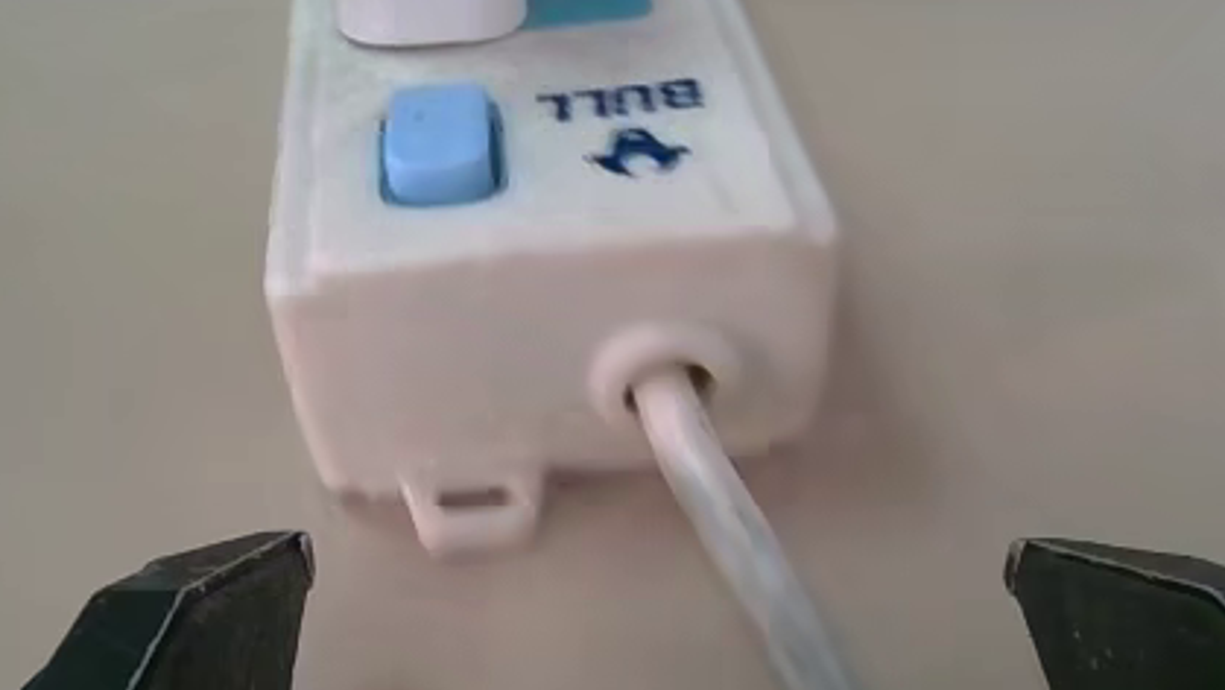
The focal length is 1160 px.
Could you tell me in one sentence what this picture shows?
A white BULL power strip with a blue button and a pale cable lies on a plain beige surface, with two dark gripper fingers at the bottom corners.

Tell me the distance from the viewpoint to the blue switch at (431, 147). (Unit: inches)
The depth is 4.6 inches.

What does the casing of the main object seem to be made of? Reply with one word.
Plastic

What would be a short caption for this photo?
Power strip between gripper fingers

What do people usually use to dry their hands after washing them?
A towel

